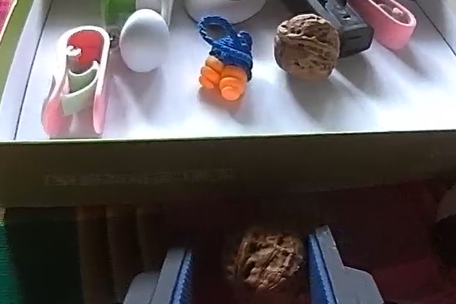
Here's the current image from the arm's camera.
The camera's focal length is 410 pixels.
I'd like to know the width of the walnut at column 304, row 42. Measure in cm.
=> 2.8 cm
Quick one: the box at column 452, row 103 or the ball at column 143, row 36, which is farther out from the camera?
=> The box
